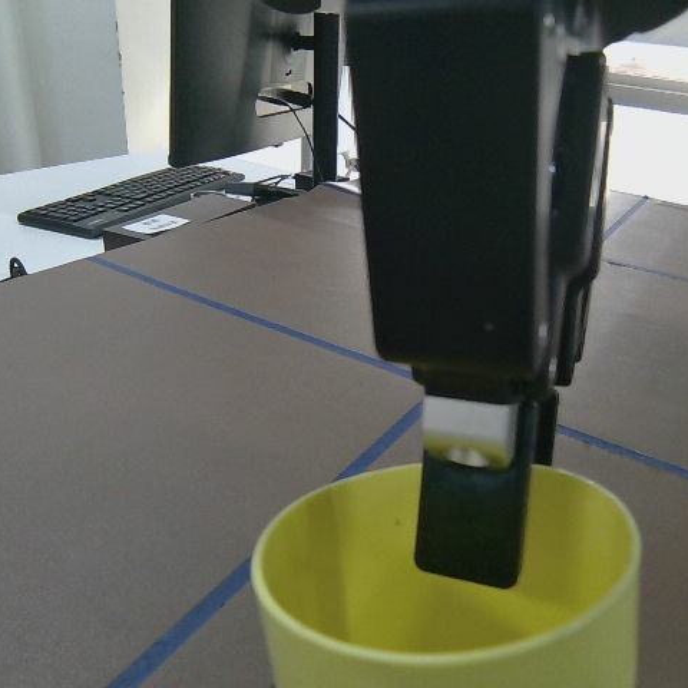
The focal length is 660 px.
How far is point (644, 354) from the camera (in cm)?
59.3
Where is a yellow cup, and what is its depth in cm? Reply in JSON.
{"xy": [353, 617], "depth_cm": 15.7}
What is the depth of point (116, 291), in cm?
59.9
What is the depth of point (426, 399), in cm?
14.3
